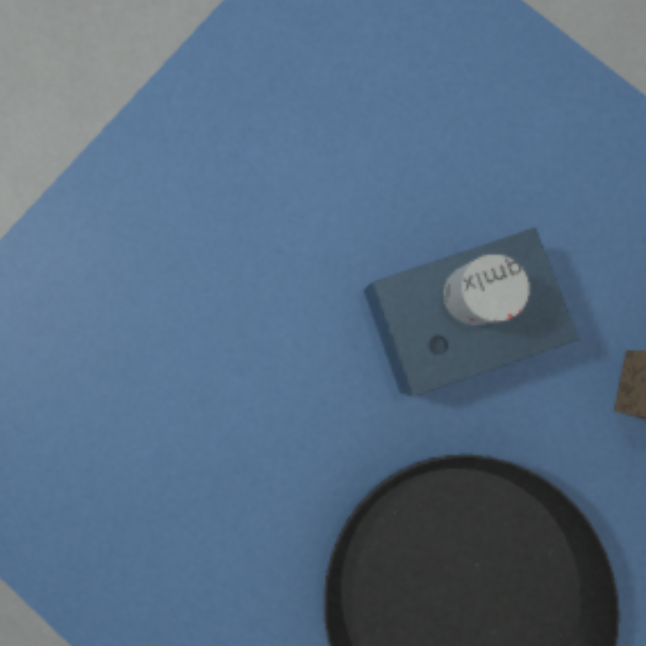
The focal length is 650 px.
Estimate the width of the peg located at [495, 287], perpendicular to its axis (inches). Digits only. 1
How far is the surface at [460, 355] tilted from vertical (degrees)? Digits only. 89
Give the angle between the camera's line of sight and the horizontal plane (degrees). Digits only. 86
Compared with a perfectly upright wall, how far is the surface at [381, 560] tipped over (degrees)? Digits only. 90
